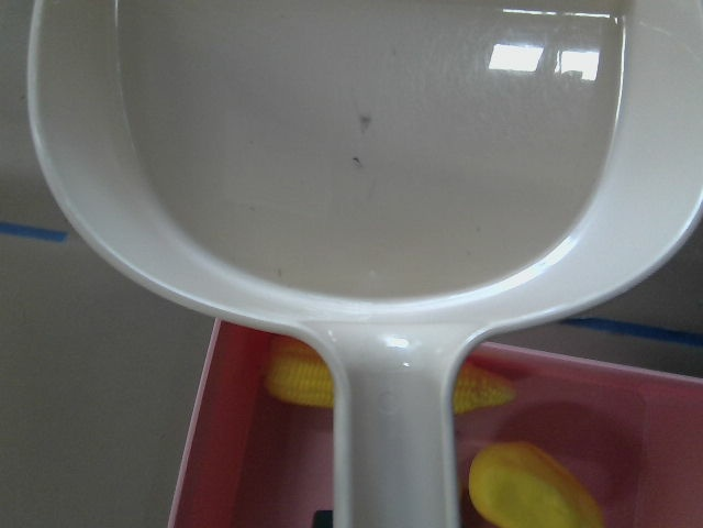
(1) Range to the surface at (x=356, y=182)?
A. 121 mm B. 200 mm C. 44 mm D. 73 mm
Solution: B
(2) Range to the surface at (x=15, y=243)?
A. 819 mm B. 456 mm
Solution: B
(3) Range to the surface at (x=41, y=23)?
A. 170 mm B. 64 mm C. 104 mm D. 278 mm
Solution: A
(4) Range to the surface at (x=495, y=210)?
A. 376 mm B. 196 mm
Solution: B
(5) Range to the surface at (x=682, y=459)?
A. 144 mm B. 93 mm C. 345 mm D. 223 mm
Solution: C
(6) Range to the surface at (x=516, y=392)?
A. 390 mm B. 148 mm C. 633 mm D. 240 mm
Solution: A
